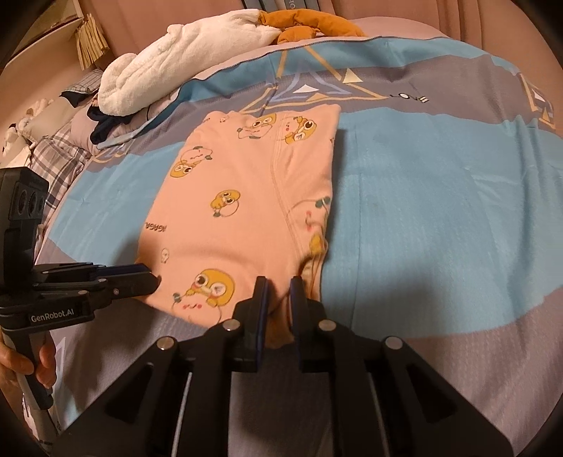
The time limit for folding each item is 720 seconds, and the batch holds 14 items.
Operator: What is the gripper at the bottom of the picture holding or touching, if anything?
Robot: Its fingertips are at the lower edge of the peach patterned cloth.
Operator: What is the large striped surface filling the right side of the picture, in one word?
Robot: Bedspread
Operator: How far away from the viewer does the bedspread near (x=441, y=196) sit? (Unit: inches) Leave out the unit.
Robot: 5.2
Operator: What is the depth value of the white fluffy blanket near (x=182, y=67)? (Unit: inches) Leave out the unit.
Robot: 14.5
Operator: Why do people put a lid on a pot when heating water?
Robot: A lid keeps the heat in, so the water boils sooner.
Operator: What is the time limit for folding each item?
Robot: The time limit for each item is 720 seconds.
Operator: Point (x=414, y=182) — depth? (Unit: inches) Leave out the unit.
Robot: 5.8
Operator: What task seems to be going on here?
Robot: Folding a piece of cloth
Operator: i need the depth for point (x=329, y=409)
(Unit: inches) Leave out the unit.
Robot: 3.1
